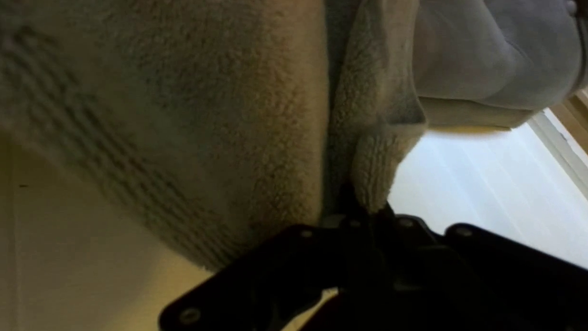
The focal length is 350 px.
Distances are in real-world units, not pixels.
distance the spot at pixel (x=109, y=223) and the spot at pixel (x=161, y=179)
~14.6 cm

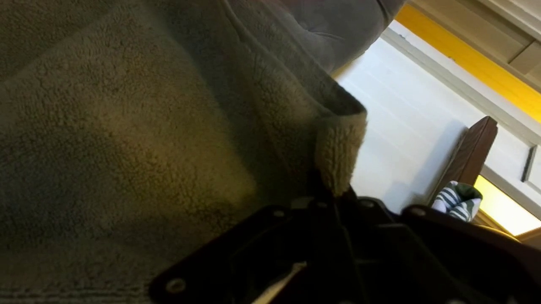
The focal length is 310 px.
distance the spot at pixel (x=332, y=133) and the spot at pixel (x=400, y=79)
~79.8 cm

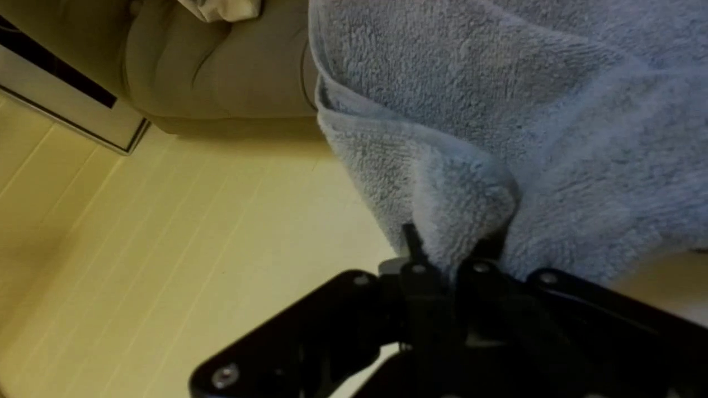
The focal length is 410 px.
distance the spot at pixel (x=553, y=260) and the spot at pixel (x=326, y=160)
~39.7 cm

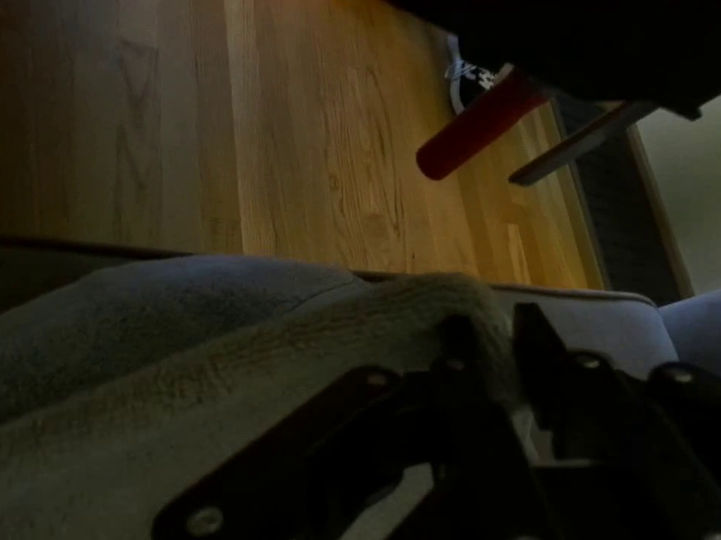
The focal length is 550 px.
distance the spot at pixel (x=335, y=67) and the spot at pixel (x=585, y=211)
~87.5 cm

